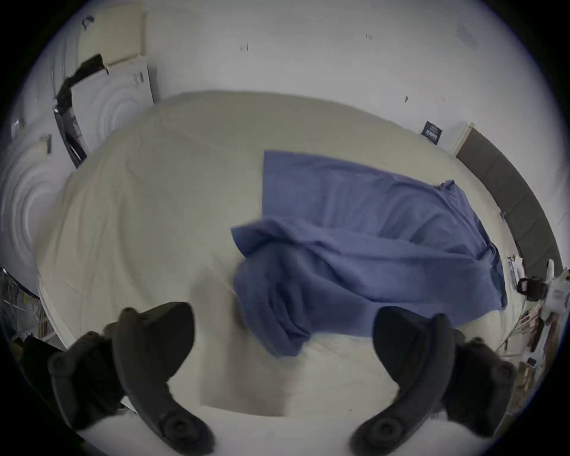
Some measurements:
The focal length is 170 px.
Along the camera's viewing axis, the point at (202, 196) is 221 mm out.
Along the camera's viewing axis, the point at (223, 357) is 119 mm out.
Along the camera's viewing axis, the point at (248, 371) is 115 mm out.
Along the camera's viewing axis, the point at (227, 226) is 198 mm out.
